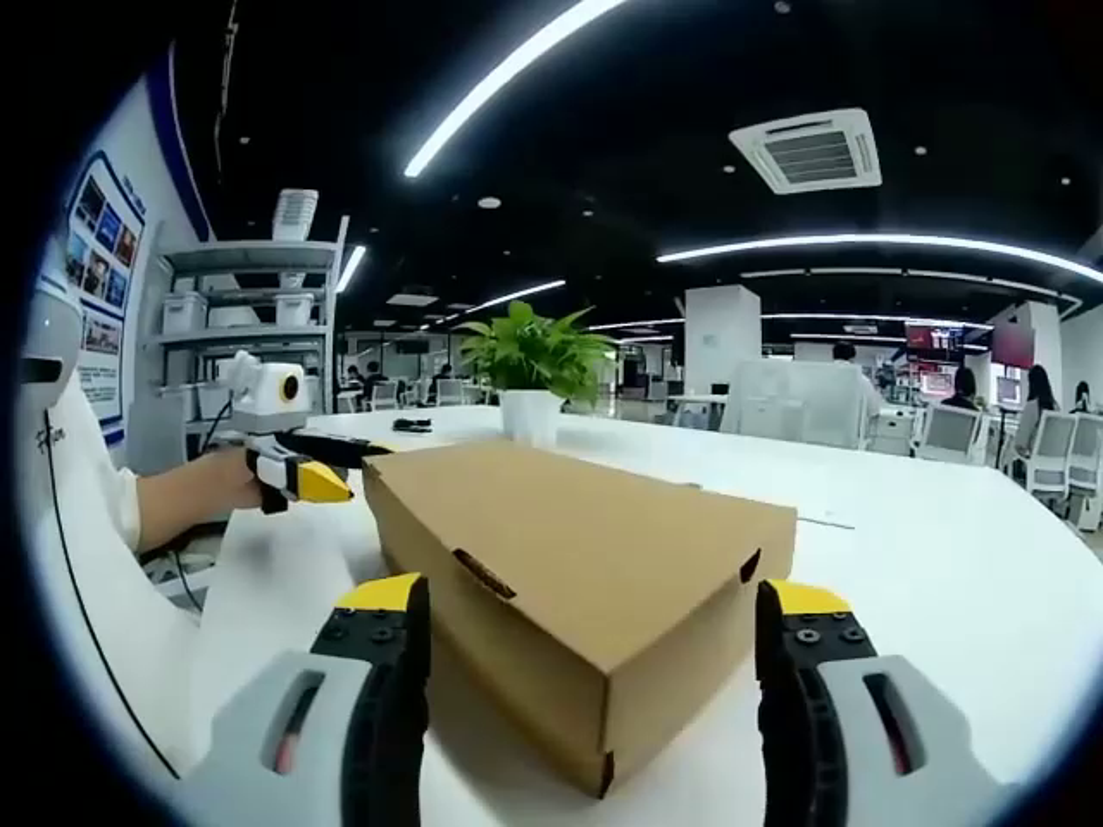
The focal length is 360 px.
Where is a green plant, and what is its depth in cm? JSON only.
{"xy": [526, 352], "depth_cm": 80.3}
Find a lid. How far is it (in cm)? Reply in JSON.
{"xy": [604, 552], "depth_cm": 13.7}
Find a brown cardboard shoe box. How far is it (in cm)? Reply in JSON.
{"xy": [592, 586], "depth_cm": 11.0}
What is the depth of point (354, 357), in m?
5.067
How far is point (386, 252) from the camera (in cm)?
375.4
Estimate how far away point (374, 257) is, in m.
3.809
